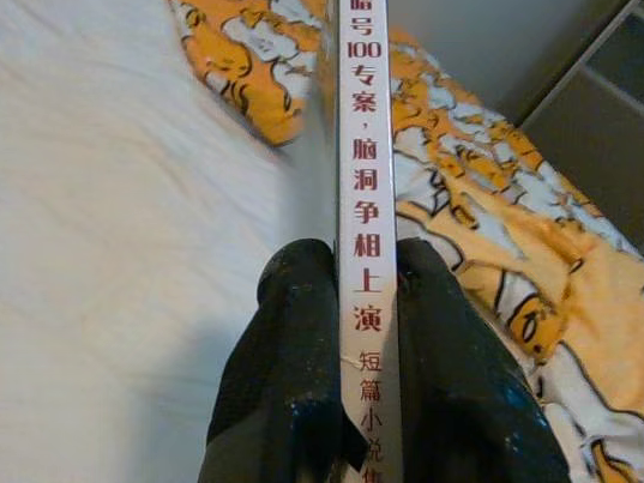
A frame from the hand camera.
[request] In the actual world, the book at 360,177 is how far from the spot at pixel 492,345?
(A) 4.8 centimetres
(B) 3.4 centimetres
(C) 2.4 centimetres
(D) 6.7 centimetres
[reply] (B)
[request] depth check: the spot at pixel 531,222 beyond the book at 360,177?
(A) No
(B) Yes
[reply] (B)
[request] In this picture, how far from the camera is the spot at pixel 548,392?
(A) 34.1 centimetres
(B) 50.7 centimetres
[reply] (B)
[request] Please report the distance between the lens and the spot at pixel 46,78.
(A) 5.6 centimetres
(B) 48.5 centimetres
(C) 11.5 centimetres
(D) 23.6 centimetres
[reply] (B)
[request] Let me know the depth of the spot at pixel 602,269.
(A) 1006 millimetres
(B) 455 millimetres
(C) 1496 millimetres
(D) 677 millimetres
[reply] (D)
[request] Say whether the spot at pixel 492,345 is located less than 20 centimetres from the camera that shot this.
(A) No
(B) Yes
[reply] (B)
